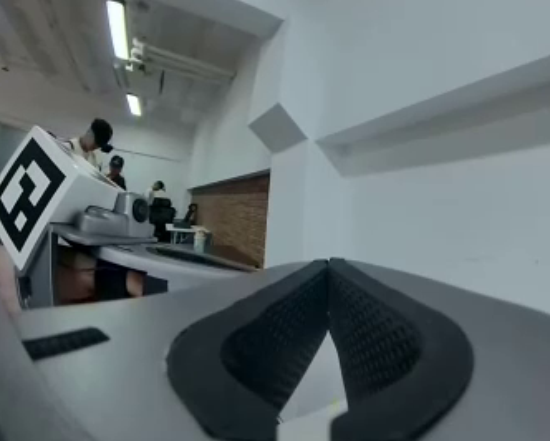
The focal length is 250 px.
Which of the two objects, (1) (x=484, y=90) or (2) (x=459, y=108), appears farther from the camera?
(2) (x=459, y=108)

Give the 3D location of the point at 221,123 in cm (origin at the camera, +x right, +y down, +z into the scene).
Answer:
(-82.3, -135.1, 346.3)

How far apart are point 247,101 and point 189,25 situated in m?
1.52

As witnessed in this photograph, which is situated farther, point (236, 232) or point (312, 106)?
point (236, 232)

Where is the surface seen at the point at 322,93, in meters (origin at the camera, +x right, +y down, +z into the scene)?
(0.203, -0.569, 1.017)

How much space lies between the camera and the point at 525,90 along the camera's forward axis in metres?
0.38

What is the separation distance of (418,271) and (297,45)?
1.12m

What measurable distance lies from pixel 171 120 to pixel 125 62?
3405 mm

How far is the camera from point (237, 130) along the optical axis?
100.20 inches

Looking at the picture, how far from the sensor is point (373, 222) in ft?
3.14

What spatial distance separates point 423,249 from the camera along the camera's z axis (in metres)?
0.75

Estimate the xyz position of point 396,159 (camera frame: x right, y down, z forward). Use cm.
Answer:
(44.8, -20.7, 83.2)

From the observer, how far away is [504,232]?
50.2 cm

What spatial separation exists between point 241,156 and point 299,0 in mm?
1475

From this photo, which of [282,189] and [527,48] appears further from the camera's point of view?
[282,189]

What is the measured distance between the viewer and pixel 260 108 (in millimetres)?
1194

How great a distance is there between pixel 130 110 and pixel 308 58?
6086 mm

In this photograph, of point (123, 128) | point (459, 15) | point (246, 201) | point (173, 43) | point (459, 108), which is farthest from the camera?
point (123, 128)

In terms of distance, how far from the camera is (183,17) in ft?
7.87

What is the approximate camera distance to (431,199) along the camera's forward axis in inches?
27.94

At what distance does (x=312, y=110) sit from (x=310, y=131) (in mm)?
105

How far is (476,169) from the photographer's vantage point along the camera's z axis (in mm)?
556

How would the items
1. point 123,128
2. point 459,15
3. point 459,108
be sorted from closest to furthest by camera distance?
point 459,15 < point 459,108 < point 123,128
